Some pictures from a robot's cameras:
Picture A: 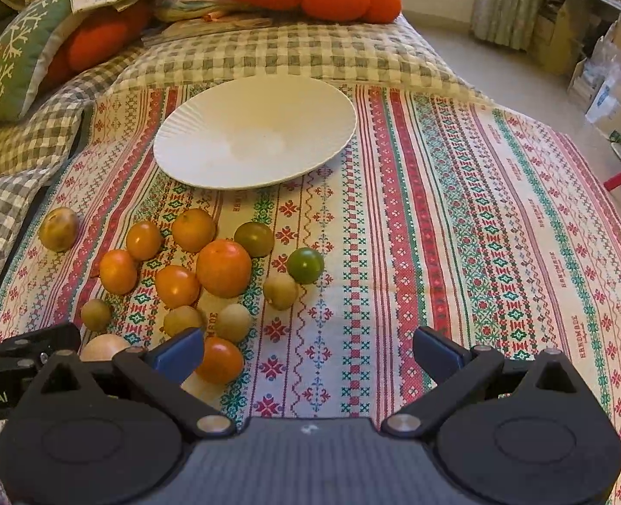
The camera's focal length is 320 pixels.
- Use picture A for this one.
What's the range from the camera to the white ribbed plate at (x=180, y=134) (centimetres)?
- About 32.2 centimetres
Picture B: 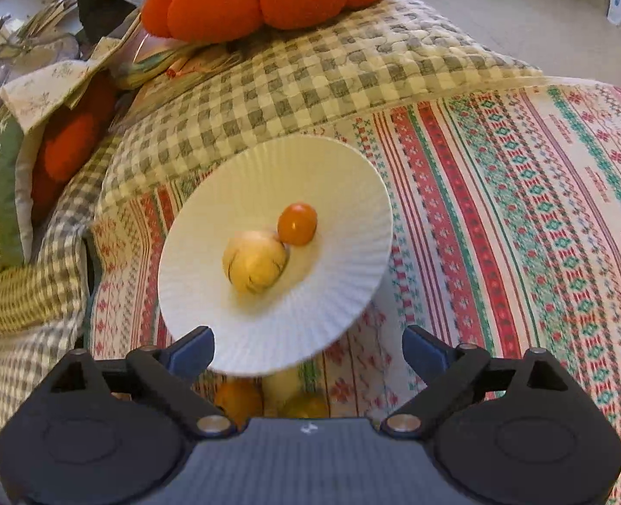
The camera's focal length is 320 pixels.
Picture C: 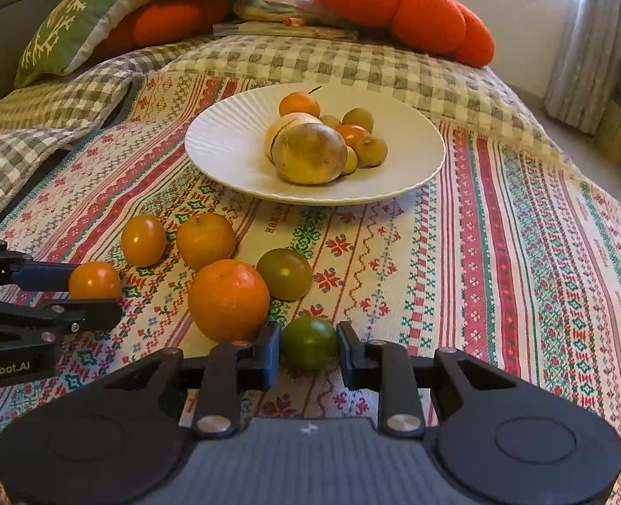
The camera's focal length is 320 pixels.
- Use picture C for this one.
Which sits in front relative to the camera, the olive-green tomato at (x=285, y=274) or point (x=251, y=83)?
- The olive-green tomato at (x=285, y=274)
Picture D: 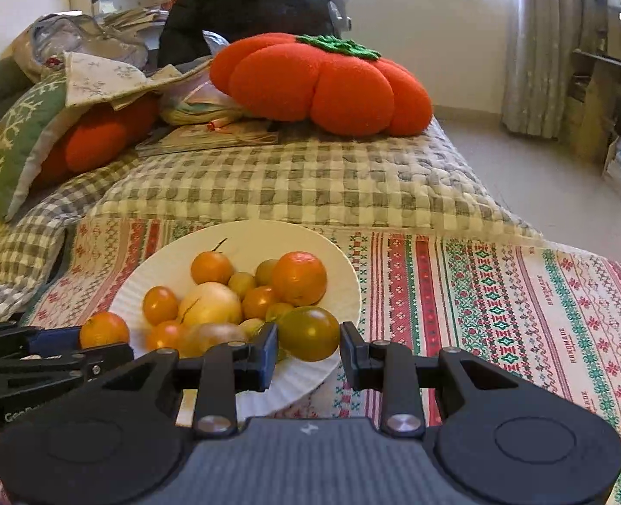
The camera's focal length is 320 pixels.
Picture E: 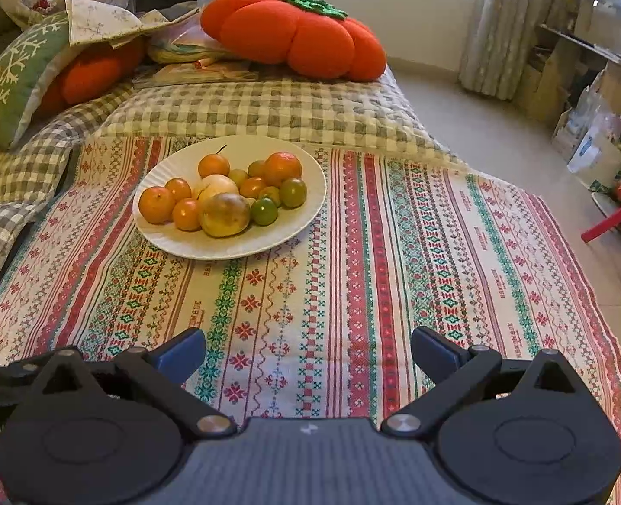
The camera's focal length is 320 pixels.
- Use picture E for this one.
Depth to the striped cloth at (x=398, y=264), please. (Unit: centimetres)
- About 33.4 centimetres
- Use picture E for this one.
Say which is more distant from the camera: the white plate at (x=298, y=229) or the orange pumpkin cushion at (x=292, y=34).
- The orange pumpkin cushion
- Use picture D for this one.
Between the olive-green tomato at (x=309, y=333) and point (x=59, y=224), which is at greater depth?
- Point (x=59, y=224)
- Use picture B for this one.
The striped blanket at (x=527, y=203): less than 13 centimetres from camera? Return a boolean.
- False
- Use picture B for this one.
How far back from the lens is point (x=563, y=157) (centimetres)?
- About 22.4 centimetres
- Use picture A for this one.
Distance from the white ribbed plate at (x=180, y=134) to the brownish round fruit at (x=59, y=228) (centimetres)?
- About 16.9 centimetres
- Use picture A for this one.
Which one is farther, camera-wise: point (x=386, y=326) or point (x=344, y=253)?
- Point (x=344, y=253)
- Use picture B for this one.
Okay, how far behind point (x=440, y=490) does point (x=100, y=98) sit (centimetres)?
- About 42.3 centimetres
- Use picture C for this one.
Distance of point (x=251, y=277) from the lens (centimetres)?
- About 15.7 centimetres
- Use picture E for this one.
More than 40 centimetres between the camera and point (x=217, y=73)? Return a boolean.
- True
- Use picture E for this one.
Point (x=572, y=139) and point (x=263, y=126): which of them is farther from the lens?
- Point (x=572, y=139)
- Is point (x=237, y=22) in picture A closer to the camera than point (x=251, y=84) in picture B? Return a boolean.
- False
